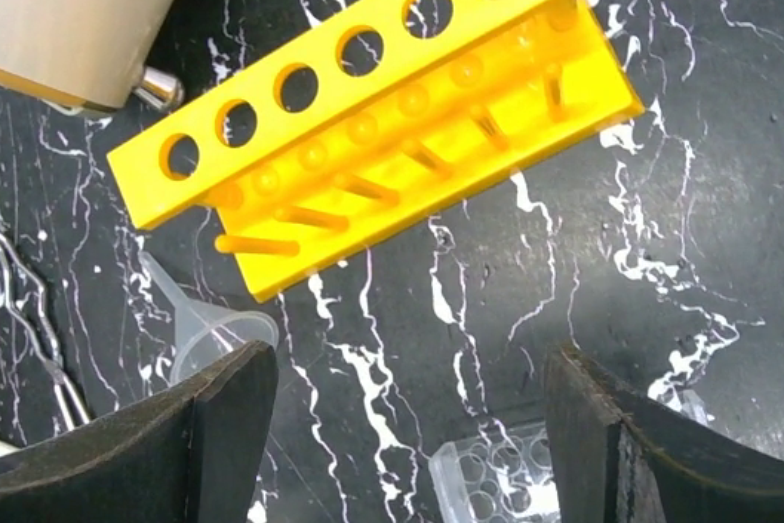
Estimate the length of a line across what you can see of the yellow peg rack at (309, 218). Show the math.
Real span ≈ 23.8 cm
Opposite edges: (146, 227), (588, 7)
Span in the image = sqrt((588 - 146)^2 + (227 - 7)^2) = 494 px
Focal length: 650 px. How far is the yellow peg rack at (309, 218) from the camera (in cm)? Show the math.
Distance from the camera = focal length * real span / span in the image = 650 * 23.8 / 494 = 31.3 cm
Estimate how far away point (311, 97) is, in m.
0.37
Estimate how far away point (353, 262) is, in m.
0.36
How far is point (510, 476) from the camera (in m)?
0.34
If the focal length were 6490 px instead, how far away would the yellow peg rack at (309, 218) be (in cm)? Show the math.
Distance from the camera = focal length * real span / span in the image = 6490 * 23.8 / 494 = 312.7 cm
